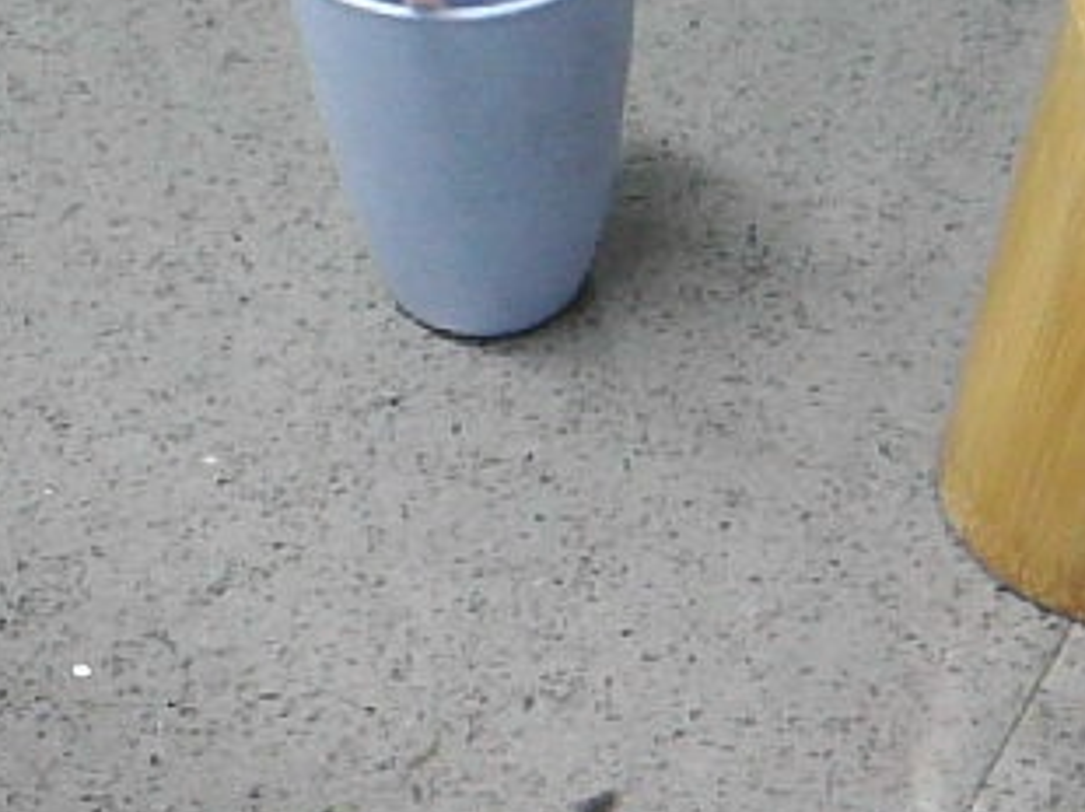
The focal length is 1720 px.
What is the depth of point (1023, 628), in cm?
37.8
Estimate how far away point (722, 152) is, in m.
0.477
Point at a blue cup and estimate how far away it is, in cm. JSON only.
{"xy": [474, 117], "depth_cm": 36.4}
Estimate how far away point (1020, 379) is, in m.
0.346
